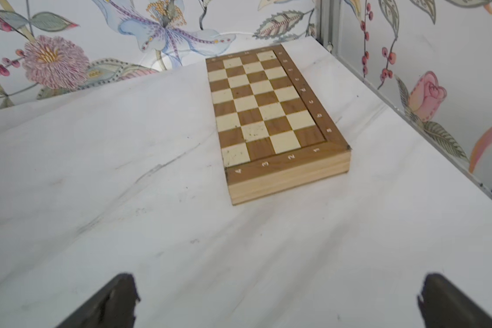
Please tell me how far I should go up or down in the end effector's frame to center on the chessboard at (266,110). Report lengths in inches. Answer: down 2.0 in
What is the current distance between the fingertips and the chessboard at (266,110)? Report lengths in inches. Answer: 10.3 in
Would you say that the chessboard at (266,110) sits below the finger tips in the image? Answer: no
